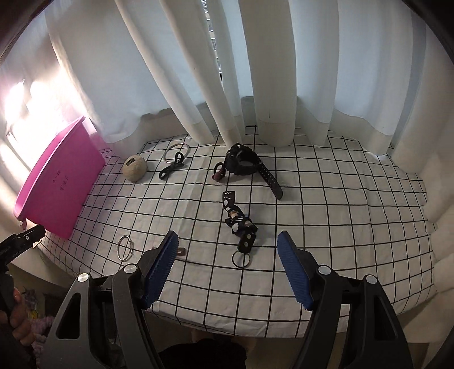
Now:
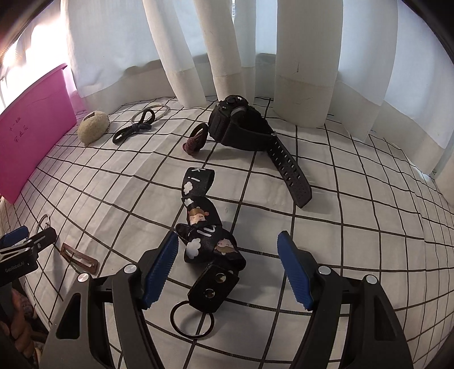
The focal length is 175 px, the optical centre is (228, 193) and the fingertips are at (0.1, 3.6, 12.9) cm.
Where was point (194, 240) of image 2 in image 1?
[234, 224]
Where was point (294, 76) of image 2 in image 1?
[268, 120]
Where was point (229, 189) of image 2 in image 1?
[243, 197]
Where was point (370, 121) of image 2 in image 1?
[324, 132]
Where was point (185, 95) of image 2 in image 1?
[199, 138]
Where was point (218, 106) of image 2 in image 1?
[229, 154]
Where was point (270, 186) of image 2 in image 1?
[263, 192]
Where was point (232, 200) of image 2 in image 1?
[246, 202]
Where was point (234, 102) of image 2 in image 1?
[236, 150]
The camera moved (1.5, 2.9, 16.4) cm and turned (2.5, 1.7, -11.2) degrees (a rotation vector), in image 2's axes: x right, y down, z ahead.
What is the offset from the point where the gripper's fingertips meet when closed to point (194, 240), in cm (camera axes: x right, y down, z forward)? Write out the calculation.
Same point in image 1: (234, 224)
Lens distortion: too large to triangulate
Estimated depth ≈ 10.7 cm
Right of the camera = (x − centre x) × depth / focal length = (194 − 228) × 10.7 / 175 = -2.1 cm
Down from the camera = (y − centre y) × depth / focal length = (240 − 193) × 10.7 / 175 = 2.9 cm
Offset = (right, down, depth) − fingertips = (-2.1, 2.9, 10.7) − (0.1, 3.6, 12.9) = (-2.2, -0.7, -2.2) cm
Is that point where the fingertips would close? maybe
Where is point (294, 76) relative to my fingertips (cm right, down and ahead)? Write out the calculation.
Same point in image 1: (268, 120)
Lens distortion: too large to triangulate
Estimated depth ≈ 17.1 cm
Right of the camera ≈ 8.3 cm
Down from the camera ≈ -14.6 cm
Offset = (right, down, depth) − fingertips = (8.3, -14.6, 17.1) − (0.1, 3.6, 12.9) = (8.2, -18.2, 4.2) cm
Is that point where the fingertips would close? no
